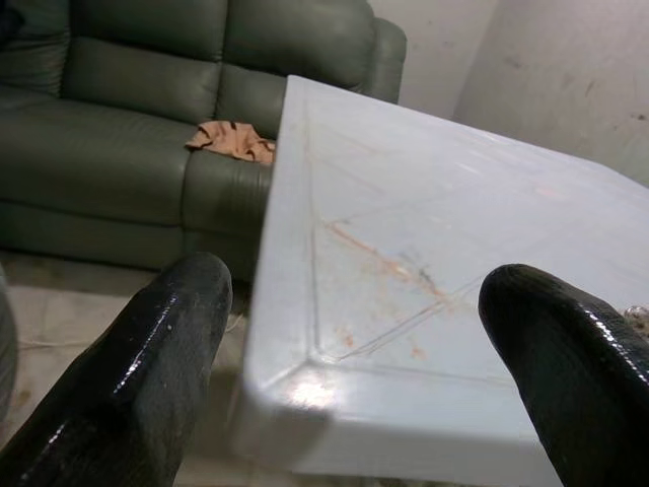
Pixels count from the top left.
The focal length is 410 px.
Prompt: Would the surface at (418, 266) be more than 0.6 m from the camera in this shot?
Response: no

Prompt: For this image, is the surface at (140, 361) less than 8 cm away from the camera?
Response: yes

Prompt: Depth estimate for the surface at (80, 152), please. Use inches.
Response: 38.5 in

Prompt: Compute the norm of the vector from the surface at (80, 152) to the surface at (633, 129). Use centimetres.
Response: 135.7 cm

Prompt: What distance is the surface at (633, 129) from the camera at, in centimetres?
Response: 101.6 cm

